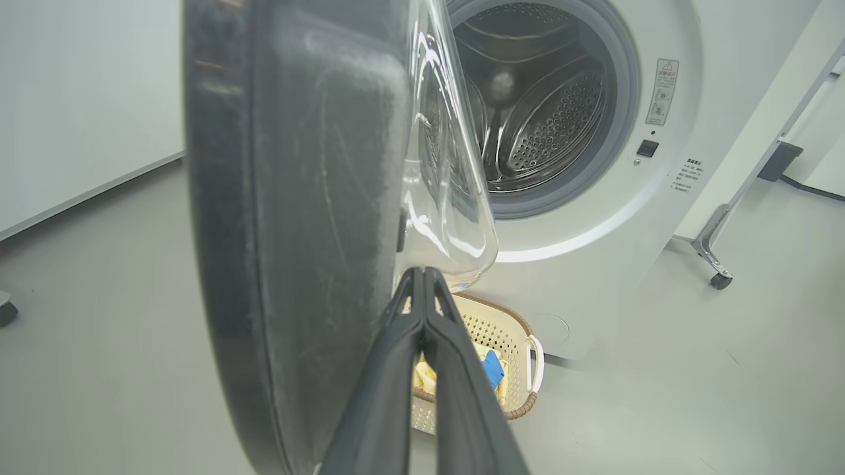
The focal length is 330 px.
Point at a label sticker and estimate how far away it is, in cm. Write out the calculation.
Position in the image: (667, 66)
Edges: (656, 124), (669, 60)
Size in the image = √((669 - 656)² + (124 - 60)²) = 65 px
True size ≈ 7.8 cm
Distance = focal length · true size / size in the image = 330 · 7.8 / 65 = 39.6 cm
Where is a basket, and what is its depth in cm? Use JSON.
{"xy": [497, 327], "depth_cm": 62.2}
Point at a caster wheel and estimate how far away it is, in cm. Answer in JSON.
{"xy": [720, 281], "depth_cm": 105.0}
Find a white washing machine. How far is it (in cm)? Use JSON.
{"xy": [617, 84], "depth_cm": 41.4}
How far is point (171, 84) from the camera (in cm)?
96.5
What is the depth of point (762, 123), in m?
0.94
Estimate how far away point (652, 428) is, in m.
0.61
